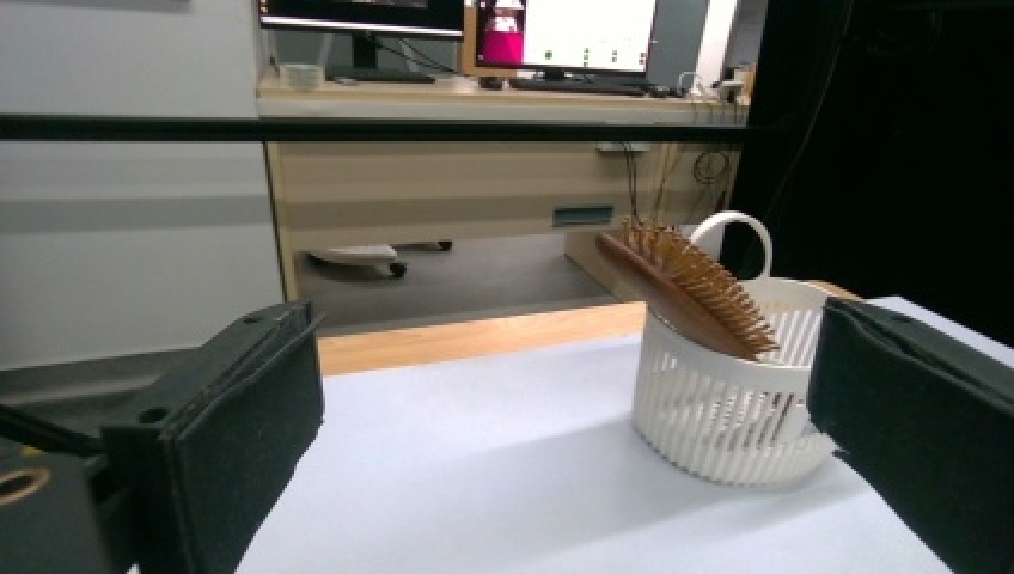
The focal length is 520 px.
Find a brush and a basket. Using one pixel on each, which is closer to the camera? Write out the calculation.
Brush: pixel (692, 292), depth ≈ 27.9 cm
Basket: pixel (721, 402), depth ≈ 31.5 cm
Comparison: 27.9 < 31.5
Closer: brush
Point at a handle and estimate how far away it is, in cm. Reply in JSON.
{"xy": [723, 218], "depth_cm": 36.7}
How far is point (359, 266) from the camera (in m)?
2.07
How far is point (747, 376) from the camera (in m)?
0.30
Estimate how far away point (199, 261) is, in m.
1.30
